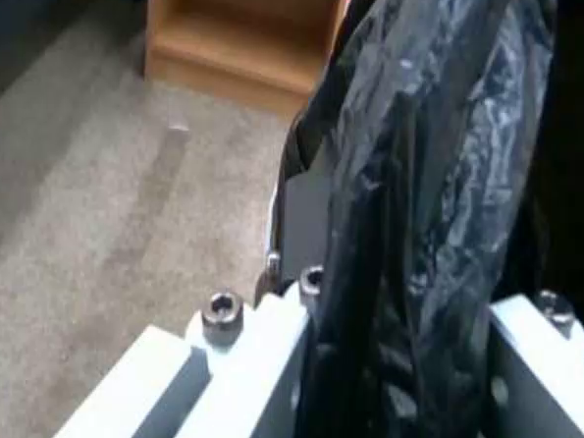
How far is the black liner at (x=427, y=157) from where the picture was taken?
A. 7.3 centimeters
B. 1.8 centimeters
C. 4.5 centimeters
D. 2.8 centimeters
A
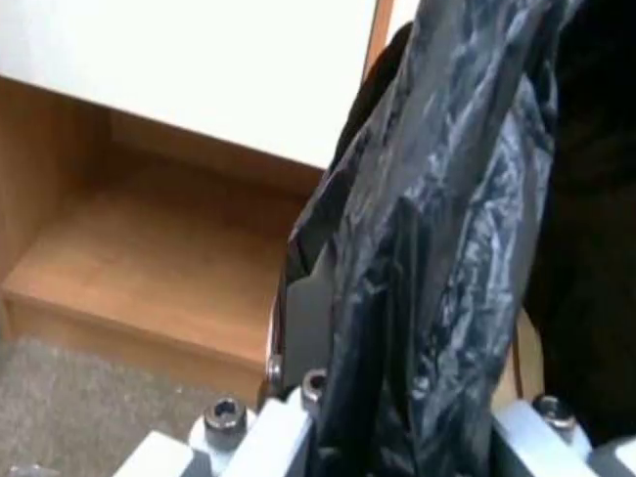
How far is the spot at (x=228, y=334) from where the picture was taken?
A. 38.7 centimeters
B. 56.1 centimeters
B
